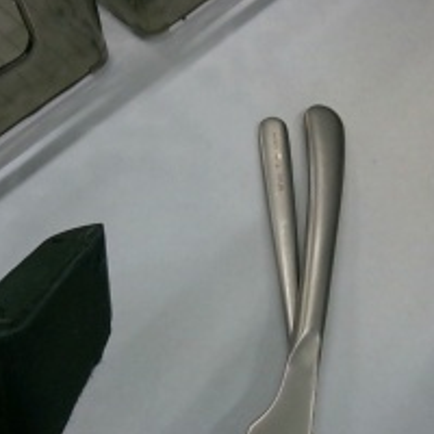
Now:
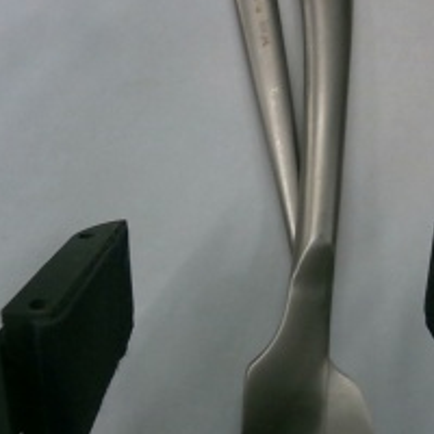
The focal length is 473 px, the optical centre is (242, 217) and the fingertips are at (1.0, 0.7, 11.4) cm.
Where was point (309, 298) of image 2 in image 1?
[302, 372]
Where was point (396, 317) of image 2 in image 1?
[368, 405]
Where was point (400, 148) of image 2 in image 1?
[374, 273]
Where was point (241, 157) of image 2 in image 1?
[256, 267]
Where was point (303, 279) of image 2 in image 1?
[297, 358]
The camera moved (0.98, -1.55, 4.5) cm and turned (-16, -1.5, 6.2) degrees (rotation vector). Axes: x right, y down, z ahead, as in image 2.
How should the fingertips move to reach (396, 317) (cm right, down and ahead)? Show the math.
In image 1: (368, 405)
Lens distortion: small
With the camera's turn undone = (368, 405) rotated by (16, 1.5, -6.2) degrees = (385, 251)
Parallax in y = 251 − 317 = -66 px
Pixels from centre = 251 − 217 = 34 px
Depth = (focal length × move down − pixels from centre × move ahead) ÷ parallax = (473 × (-1.55) − 34 × 4.5) ÷ (-66) = (-733.15 − 153) ÷ (-66) = -886.15 ÷ (-66) = 13.4 cm
Right of the camera = (x − centre x) × depth ÷ focal length = (396 − 242) × 13.4 ÷ 473 = 4.4 cm
Down from the camera = (y − centre y) × depth ÷ focal length = (317 − 217) × 13.4 ÷ 473 = 2.8 cm
From the fingertips = (right, down, depth) − fingertips = (4.4, 2.8, 13.4) − (1.0, 0.7, 11.4) = (3.4, 2.1, 2.0) cm
If I closed now, would that point be between the fingertips? no
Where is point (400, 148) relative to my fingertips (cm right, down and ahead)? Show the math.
In image 1: (374, 273)
Lens distortion: small
With the camera's turn undone = (374, 273) rotated by (16, 1.5, -6.2) degrees = (387, 124)
Parallax in y = 124 − 148 = -24 px
Pixels from centre = 124 − 217 = -93 px
Depth = (focal length × move down − pixels from centre × move ahead) ÷ parallax = (473 × (-1.55) − (-93) × 4.5) ÷ (-24) = (-733.15 − (-418.5)) ÷ (-24) = -314.65 ÷ (-24) = 13.1 cm
Right of the camera = (x − centre x) × depth ÷ focal length = (400 − 242) × 13.1 ÷ 473 = 4.4 cm
Down from the camera = (y − centre y) × depth ÷ focal length = (148 − 217) × 13.1 ÷ 473 = -1.9 cm
From the fingertips = (right, down, depth) − fingertips = (4.4, -1.9, 13.1) − (1.0, 0.7, 11.4) = (3.4, -2.6, 1.7) cm
If I closed now, would that point be between the fingertips? no
